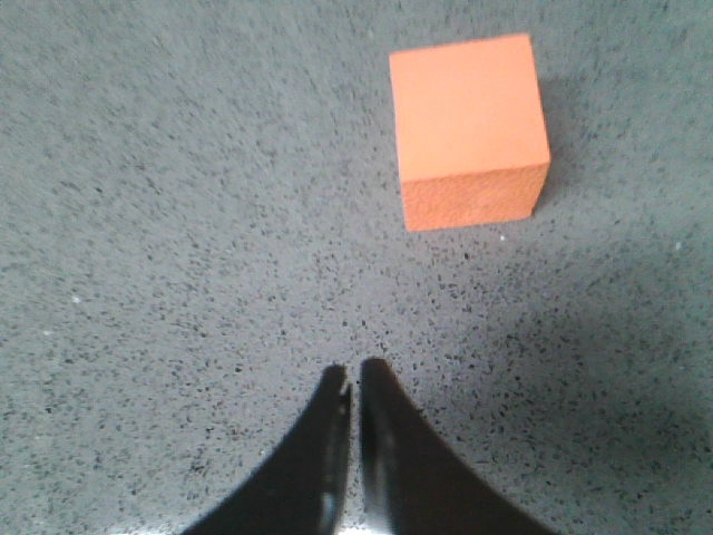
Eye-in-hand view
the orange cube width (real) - 2.3 inches.
